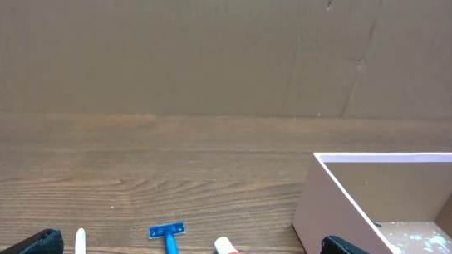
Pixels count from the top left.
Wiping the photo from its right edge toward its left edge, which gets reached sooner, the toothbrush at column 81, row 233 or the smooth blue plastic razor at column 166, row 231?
the smooth blue plastic razor
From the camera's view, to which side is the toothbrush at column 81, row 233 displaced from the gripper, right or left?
left
